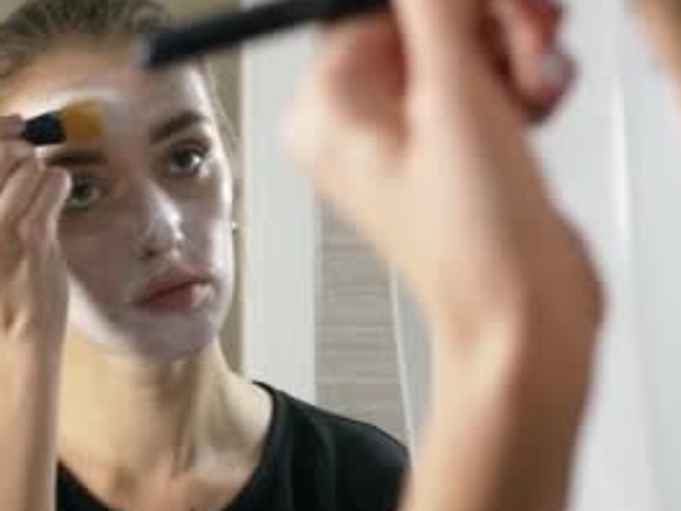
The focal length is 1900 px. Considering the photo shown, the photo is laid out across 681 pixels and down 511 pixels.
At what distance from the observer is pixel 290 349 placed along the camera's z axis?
0.89 m

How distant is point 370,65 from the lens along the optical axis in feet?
1.81

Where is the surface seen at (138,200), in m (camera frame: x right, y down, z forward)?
(-0.09, -0.03, 0.86)

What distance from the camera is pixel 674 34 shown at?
1.69 ft

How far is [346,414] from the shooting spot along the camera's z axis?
2.96 ft

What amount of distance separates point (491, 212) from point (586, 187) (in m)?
0.43

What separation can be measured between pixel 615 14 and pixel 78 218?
0.29 m

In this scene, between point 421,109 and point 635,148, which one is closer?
point 421,109

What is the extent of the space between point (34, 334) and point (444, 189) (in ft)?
1.25

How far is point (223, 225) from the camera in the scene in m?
0.88

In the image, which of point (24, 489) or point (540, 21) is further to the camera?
point (24, 489)

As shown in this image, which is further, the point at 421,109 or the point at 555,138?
the point at 555,138

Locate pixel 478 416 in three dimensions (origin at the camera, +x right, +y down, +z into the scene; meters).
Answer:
(0.04, 0.04, 0.51)

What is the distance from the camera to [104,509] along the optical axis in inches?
33.9

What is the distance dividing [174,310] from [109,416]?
0.06 meters

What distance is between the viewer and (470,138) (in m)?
0.52

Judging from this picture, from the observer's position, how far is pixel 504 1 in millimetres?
556

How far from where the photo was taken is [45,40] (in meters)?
0.87

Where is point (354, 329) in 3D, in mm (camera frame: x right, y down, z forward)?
(7, 35, 899)

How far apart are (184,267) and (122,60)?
0.10 meters

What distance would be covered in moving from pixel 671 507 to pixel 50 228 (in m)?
0.32
